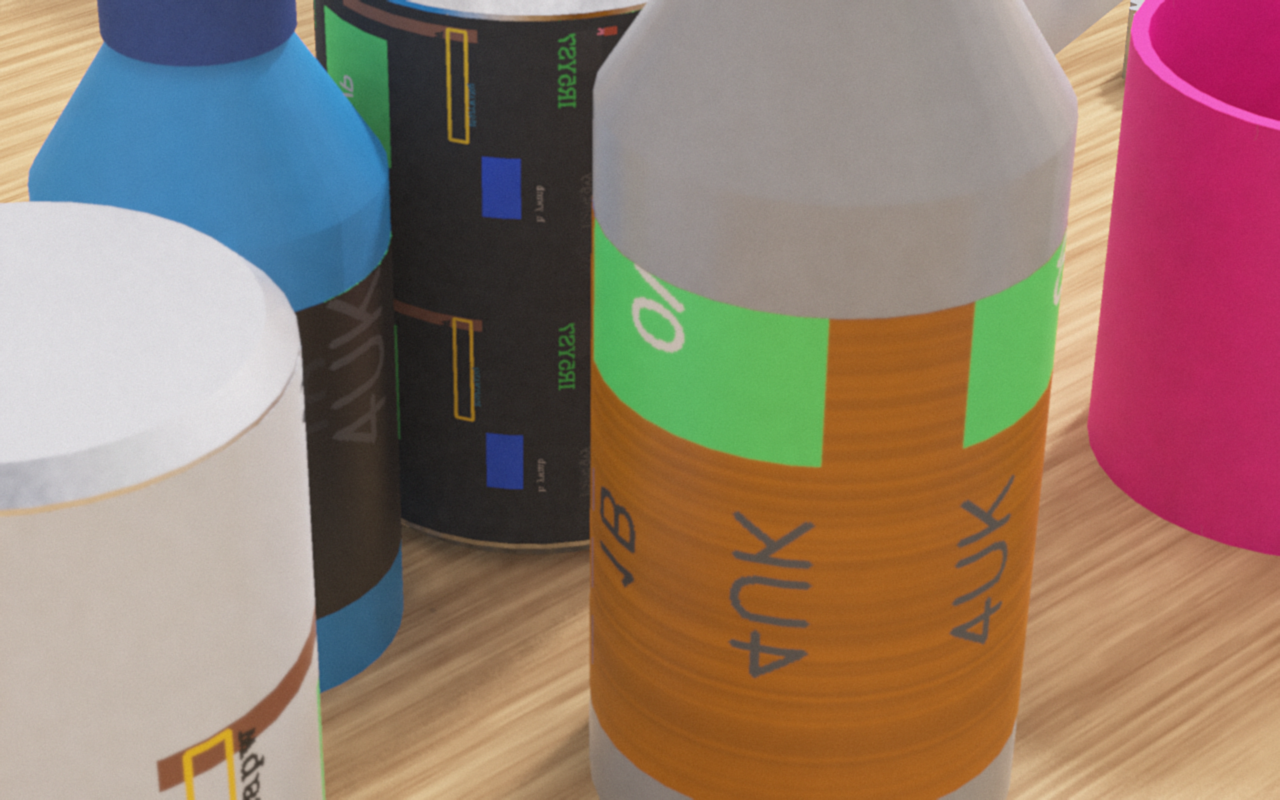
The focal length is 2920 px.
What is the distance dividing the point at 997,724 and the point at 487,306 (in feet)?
0.369

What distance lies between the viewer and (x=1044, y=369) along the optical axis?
416mm

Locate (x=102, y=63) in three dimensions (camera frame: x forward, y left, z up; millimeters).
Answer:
(443, 82, 51)

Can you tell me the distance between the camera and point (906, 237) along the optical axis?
384 mm

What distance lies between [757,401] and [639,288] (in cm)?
2.3

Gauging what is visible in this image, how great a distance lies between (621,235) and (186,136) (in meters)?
0.075

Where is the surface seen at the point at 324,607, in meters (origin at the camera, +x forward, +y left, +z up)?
(0.476, 0.051, -0.034)

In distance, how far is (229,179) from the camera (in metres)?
0.436

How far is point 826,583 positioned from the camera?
411 millimetres

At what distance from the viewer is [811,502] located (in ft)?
1.327

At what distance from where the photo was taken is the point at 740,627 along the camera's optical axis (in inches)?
16.45

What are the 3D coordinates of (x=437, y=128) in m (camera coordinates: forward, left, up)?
(0.474, 0.033, 0.044)

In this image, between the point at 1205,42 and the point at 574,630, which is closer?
the point at 574,630

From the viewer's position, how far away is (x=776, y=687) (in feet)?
1.383

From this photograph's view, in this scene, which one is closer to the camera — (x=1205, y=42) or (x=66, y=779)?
(x=66, y=779)

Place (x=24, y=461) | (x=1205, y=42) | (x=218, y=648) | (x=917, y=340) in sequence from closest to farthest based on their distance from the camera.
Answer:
(x=24, y=461) → (x=218, y=648) → (x=917, y=340) → (x=1205, y=42)

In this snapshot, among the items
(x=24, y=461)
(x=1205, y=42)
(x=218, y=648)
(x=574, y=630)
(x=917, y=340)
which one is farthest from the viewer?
(x=1205, y=42)

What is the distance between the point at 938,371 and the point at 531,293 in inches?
4.27

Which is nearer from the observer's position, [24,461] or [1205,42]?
[24,461]

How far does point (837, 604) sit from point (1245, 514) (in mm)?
134

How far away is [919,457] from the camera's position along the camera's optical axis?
0.403m

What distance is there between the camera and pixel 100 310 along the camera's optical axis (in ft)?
1.217

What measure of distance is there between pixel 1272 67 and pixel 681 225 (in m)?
0.202
